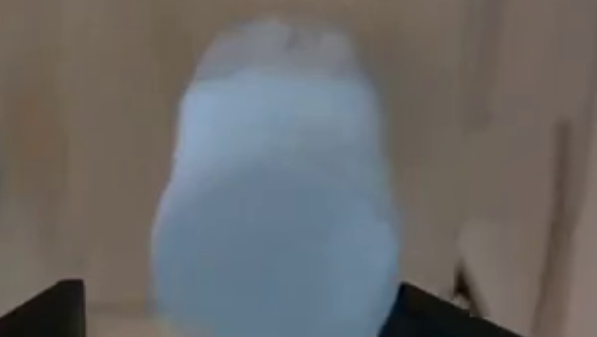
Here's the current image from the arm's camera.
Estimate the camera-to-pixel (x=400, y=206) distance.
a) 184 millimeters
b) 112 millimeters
a
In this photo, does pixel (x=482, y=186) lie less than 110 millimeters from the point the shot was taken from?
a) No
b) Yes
a
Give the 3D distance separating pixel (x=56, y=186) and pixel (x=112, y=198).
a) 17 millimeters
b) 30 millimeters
a
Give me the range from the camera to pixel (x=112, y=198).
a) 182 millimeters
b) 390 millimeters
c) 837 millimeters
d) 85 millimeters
a
